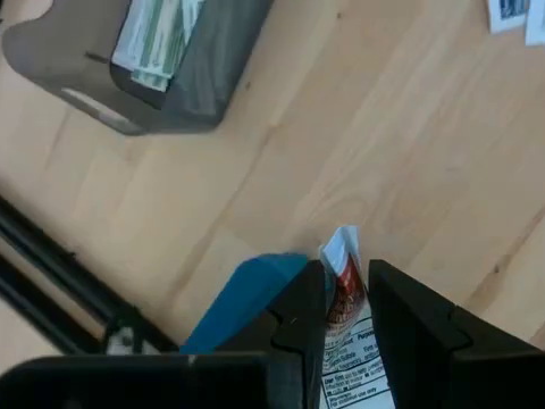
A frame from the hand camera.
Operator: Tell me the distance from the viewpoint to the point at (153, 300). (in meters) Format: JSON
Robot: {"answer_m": 0.355}
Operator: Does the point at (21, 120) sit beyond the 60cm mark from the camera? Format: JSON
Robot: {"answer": false}
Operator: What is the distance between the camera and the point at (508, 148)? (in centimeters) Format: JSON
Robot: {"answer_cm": 22.2}
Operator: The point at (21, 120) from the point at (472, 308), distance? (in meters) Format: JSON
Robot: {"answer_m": 0.444}
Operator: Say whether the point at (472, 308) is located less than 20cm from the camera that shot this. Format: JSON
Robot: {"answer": false}
